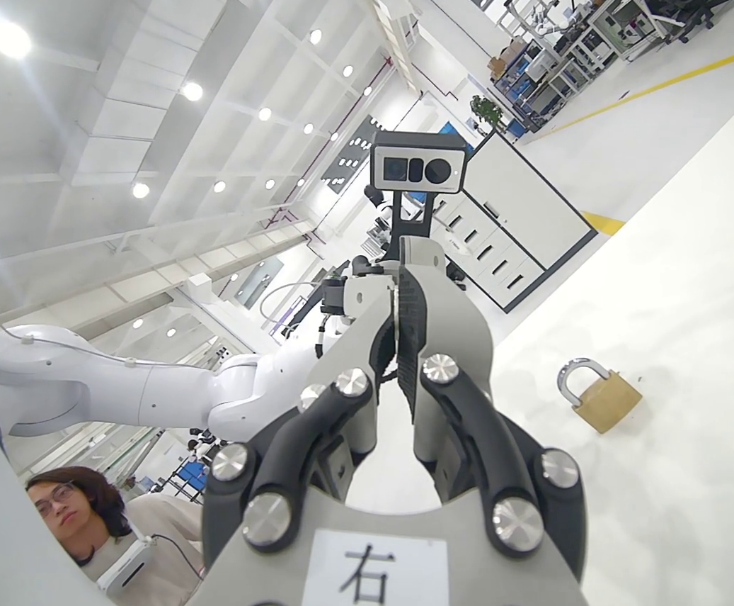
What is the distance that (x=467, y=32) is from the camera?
506.2cm

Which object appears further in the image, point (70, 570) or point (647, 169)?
point (647, 169)

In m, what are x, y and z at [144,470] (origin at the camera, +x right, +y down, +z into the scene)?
(-3.033, 2.288, 4.577)

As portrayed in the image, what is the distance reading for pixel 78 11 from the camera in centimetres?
217.2

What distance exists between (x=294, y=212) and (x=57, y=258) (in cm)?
390.7

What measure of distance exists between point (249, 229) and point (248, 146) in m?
1.899

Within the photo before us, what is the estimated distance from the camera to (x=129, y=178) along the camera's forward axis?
368.4 cm

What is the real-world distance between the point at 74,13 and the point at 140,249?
3045 millimetres

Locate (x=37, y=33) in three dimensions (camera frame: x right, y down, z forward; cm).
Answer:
(-232.3, -187.6, 207.6)

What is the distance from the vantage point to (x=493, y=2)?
5.348m

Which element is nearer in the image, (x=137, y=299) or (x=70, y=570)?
(x=70, y=570)

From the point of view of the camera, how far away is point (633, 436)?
24.1cm

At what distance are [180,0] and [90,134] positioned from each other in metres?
1.432

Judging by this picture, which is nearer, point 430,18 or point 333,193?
point 430,18

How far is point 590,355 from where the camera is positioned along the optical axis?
33.6 cm

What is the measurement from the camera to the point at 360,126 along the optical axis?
6.326 m

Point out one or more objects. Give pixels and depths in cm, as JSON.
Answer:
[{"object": "white table", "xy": [701, 273], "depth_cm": 27.4}, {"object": "brass padlock", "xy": [599, 390], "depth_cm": 25.8}]

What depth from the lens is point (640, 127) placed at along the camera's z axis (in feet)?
8.429
